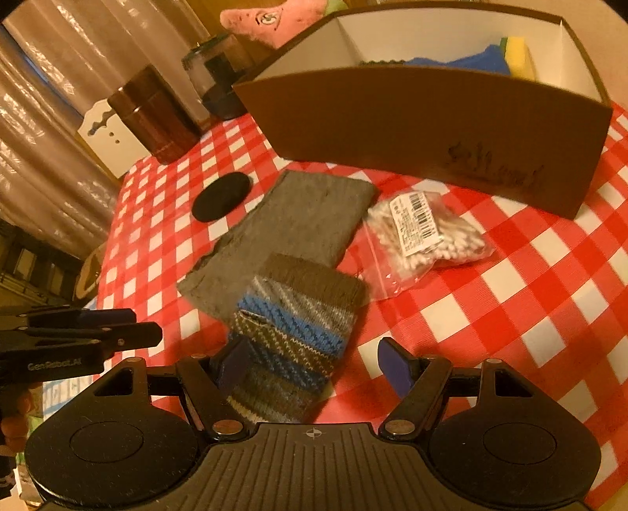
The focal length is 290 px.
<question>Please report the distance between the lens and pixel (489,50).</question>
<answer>19.7 cm</answer>
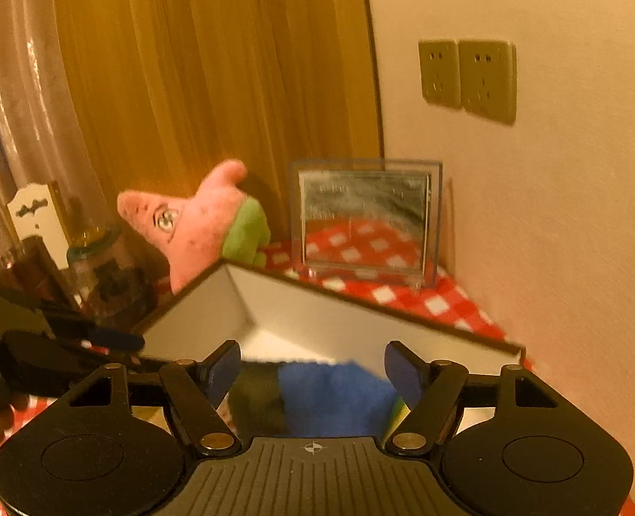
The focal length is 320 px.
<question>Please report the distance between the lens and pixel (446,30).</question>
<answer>30.2 cm</answer>
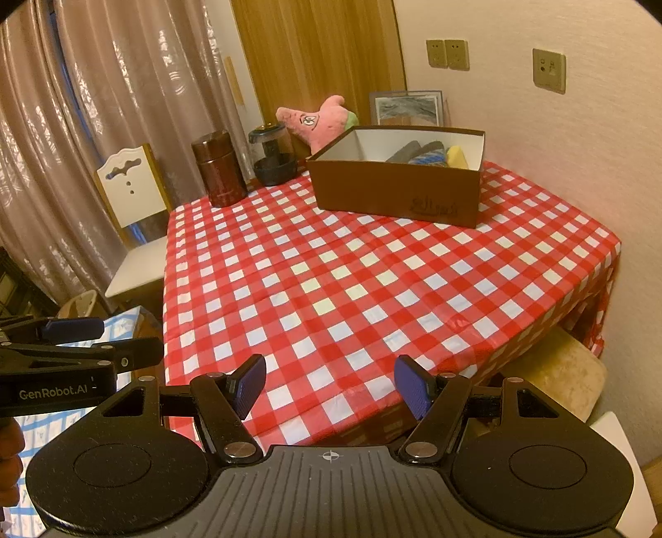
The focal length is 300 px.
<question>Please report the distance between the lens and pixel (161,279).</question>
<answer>123.7 cm</answer>
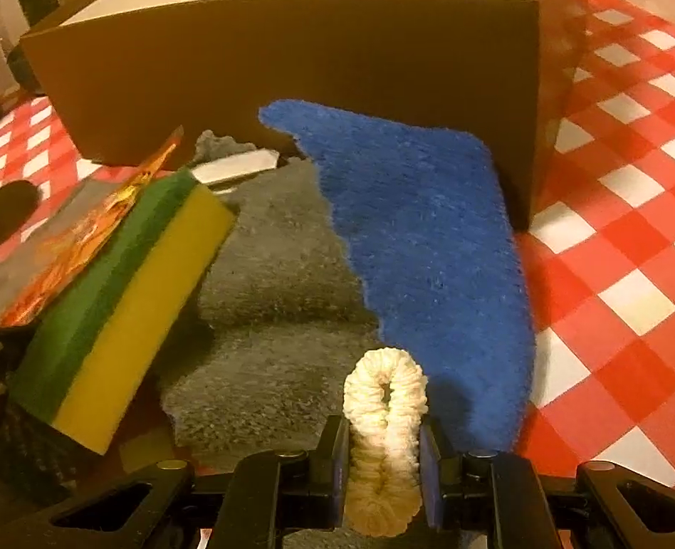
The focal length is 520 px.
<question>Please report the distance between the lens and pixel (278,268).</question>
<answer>19.7 cm</answer>
